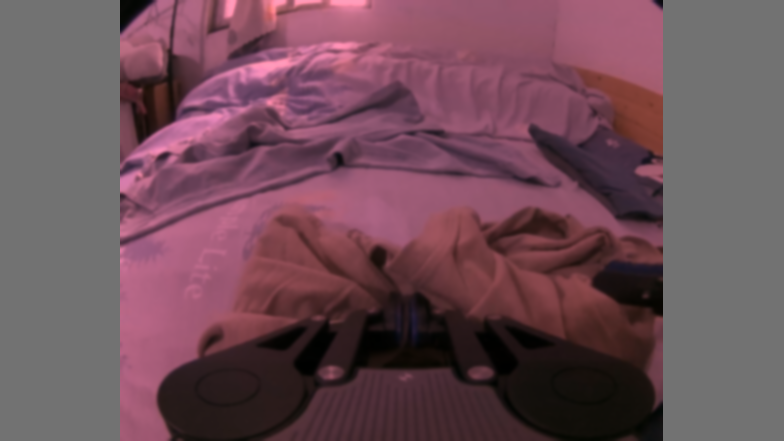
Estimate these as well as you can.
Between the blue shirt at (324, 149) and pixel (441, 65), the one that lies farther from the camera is pixel (441, 65).
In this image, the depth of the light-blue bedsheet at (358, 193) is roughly 0.308 meters.
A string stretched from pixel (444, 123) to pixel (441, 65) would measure 0.355 meters.
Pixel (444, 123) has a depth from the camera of 0.658 meters.
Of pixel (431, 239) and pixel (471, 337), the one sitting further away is pixel (431, 239).
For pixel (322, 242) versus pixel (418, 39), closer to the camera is pixel (322, 242).
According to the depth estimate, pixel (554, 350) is 0.062 meters from the camera.
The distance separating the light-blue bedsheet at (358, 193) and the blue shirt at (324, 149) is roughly 0.127 meters.
